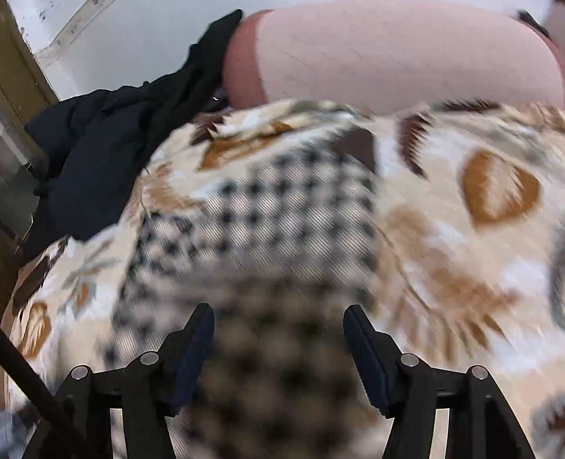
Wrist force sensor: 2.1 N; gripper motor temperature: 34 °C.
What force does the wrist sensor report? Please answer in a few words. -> 2.1 N
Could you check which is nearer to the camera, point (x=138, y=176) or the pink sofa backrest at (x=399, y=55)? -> The pink sofa backrest at (x=399, y=55)
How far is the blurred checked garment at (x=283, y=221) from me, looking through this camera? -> Roughly 0.292 meters
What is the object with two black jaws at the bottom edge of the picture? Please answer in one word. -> Gripper
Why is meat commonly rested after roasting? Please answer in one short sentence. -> Resting helps the meat retain its juices when it is sliced.
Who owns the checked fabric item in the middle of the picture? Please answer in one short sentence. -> The photo does not show who owns it.
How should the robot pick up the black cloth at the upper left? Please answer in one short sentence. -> It should pinch a loose fold gently and lift slowly so that the cloth does not snag.
